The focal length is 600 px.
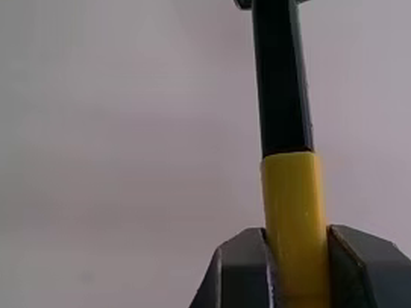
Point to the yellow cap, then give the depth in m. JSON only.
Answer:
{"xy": [294, 217], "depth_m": 0.096}

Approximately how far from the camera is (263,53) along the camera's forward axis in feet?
0.369

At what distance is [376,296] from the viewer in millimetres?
71

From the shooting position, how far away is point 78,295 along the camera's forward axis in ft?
0.515

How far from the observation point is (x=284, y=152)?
101mm

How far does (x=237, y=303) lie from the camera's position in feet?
0.232

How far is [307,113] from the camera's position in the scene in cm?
10.6

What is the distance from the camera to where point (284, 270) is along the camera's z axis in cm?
9.3

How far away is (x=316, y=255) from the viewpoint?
9.4 cm
